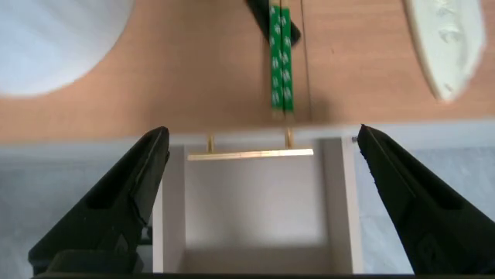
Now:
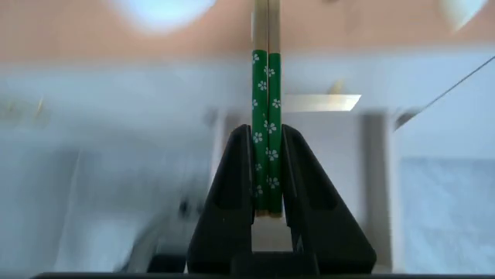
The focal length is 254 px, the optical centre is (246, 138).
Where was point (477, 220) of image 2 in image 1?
hidden
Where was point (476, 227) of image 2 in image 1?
hidden
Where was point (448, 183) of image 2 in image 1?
hidden
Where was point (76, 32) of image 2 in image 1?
out of view
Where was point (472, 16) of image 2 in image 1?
[453, 104]
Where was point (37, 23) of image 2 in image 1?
out of view
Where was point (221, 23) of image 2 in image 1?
[114, 112]
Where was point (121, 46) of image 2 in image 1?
out of view
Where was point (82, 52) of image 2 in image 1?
out of view
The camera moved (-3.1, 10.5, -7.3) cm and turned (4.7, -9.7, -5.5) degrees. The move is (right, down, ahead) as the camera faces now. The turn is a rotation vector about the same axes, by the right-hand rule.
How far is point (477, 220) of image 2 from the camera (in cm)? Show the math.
Match in image 1: hidden, so can't triangulate
Depth by eye ~ 78.4 cm
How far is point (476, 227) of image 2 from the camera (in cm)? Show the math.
Match in image 1: hidden, so can't triangulate
Depth by eye ~ 78.3 cm
